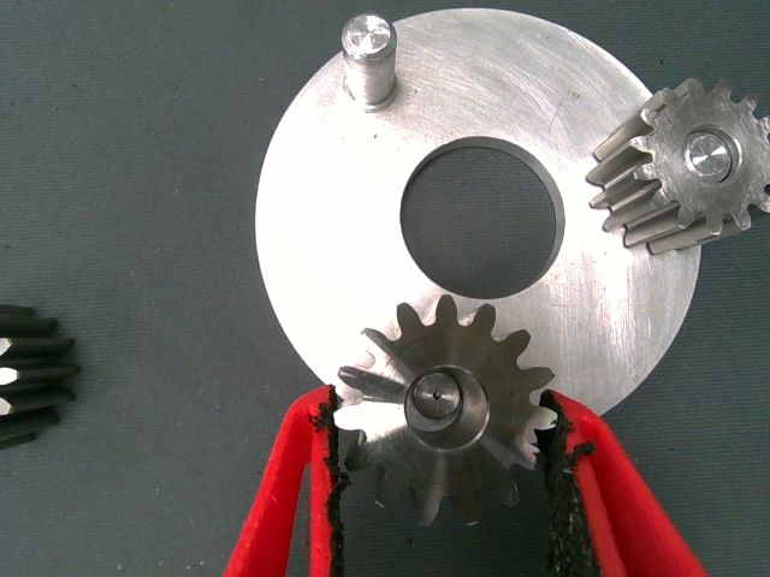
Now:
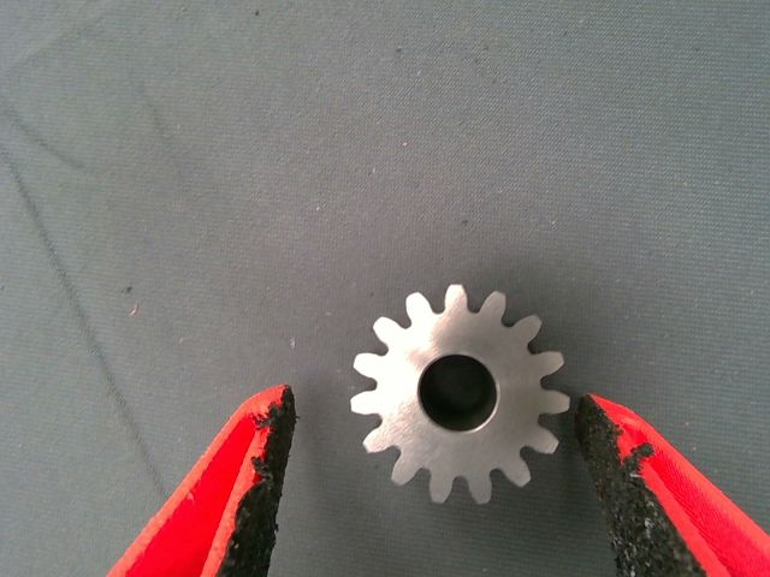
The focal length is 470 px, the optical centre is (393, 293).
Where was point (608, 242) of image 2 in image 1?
[124, 241]
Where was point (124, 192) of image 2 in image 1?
out of view
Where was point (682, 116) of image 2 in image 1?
[174, 135]
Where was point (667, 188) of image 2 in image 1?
[166, 192]
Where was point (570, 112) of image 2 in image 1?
[88, 143]
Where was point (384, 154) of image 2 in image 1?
out of view
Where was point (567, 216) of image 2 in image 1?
[91, 226]
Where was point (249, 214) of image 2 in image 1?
out of view
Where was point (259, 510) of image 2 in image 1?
on the gripper
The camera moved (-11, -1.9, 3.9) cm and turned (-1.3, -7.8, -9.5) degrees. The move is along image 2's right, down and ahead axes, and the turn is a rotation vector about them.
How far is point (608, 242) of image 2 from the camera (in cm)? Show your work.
Match in image 1: (124, 241)
Lens distortion: small
Corrected for the turn = (124, 241) rotated by (1.3, 7.8, 9.5) degrees = (214, 198)
Shift in x = 214 - 608 = -394 px
Pixels from centre = 214 - 393 = -179 px
Depth = (focal length * move right - pixels from centre * move ahead) / shift = (470 * (-11) - (-179) * 3.9) / (-394) = (-5170 - (-698.1)) / (-394) = -4471.9 / (-394) = 11.3 cm
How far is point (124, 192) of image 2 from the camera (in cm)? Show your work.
Match in image 1: out of view, so can't triangulate
Estimated depth: about 12.4 cm
